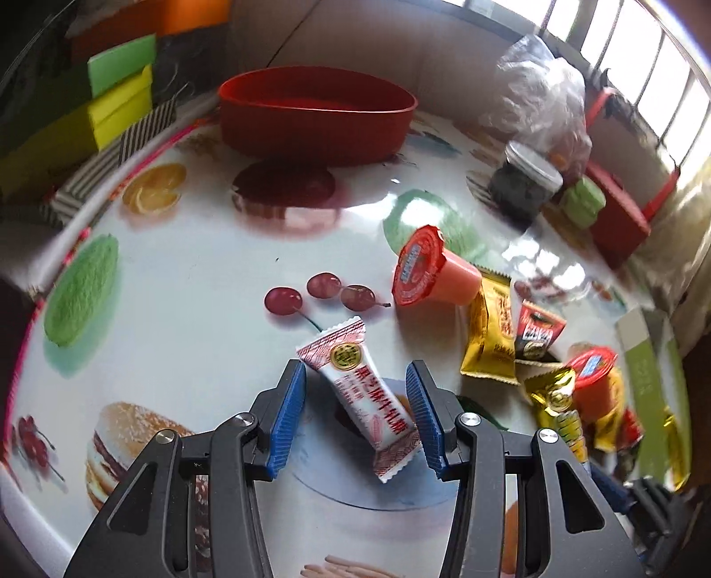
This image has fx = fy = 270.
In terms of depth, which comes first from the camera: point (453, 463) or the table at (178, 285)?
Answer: point (453, 463)
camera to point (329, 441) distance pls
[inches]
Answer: 4.4
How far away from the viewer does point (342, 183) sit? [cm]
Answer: 20.9
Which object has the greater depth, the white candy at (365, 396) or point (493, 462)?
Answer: white candy at (365, 396)
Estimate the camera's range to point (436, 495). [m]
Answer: 0.103
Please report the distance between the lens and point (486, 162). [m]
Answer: 0.298
